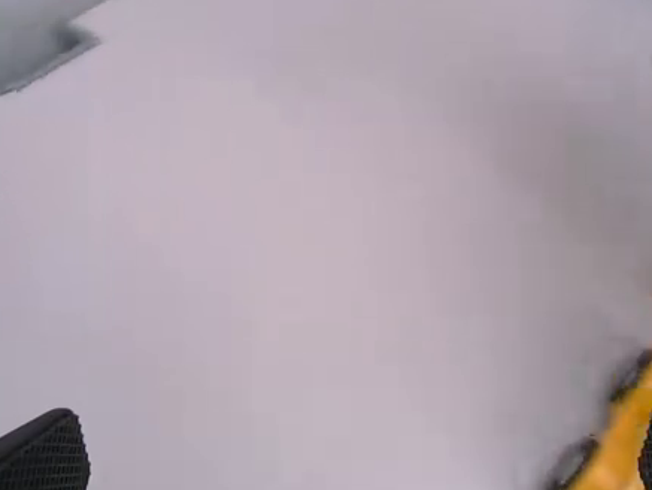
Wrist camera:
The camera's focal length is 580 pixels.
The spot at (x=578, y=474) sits 20.5 cm from the camera.
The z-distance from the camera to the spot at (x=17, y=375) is 24.2 cm.
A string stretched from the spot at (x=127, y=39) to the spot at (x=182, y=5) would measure 4.5 cm.
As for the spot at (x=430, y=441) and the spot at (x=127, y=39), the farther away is the spot at (x=127, y=39).
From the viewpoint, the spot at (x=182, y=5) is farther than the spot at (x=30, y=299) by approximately 11.6 cm.
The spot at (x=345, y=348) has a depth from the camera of 24.9 cm.
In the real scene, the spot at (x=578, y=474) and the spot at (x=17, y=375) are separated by 22.0 cm, point to point.
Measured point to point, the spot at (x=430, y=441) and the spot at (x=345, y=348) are 5.1 cm apart.
